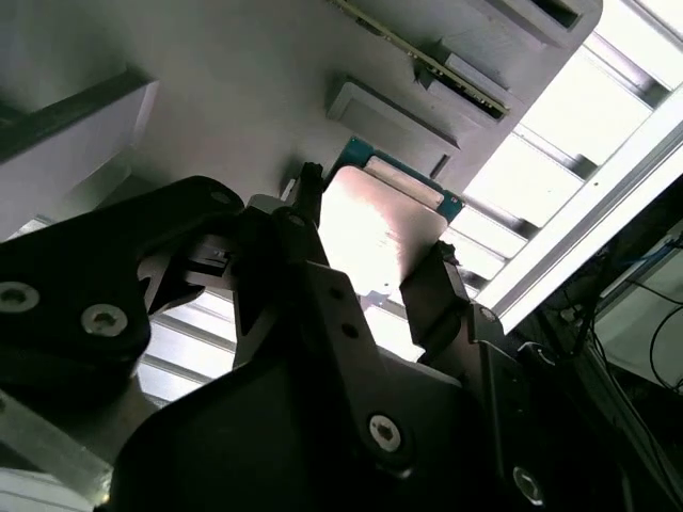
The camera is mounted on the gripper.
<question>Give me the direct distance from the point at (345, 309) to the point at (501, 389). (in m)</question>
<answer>0.036 m</answer>
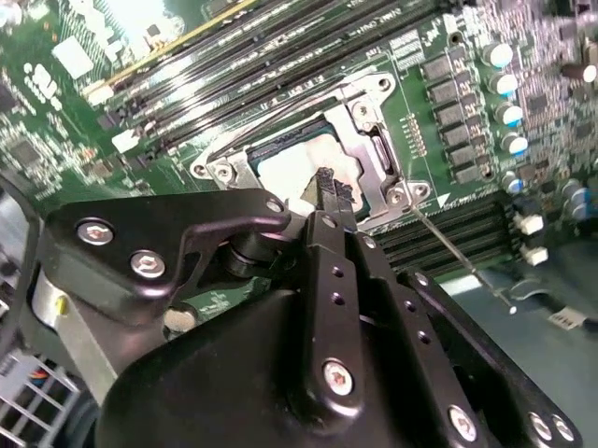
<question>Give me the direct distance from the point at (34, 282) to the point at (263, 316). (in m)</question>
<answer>0.047 m</answer>
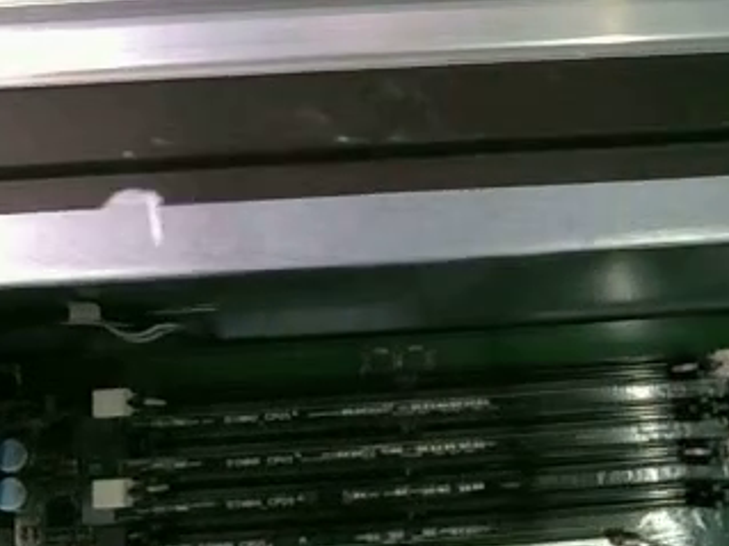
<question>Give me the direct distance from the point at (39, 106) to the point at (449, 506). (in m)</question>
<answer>0.167 m</answer>
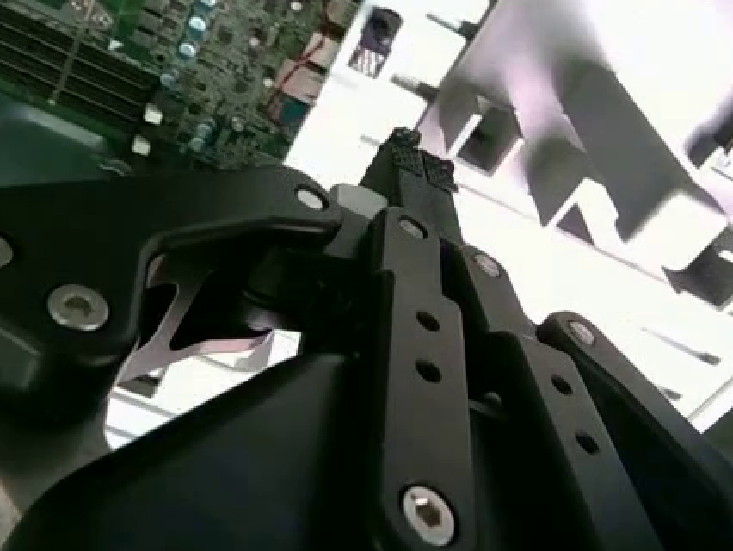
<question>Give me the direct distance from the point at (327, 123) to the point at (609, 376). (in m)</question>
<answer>0.122 m</answer>
